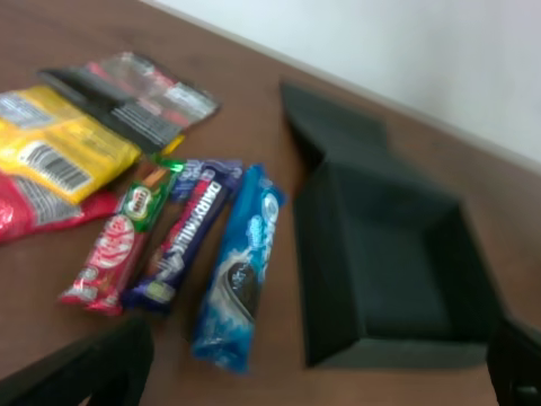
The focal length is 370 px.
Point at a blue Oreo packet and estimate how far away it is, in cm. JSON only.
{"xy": [228, 311], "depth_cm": 26.1}
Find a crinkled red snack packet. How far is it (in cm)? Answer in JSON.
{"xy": [7, 209], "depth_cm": 23.1}
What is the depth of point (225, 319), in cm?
25.7
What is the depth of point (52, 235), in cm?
27.1
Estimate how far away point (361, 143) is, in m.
0.537
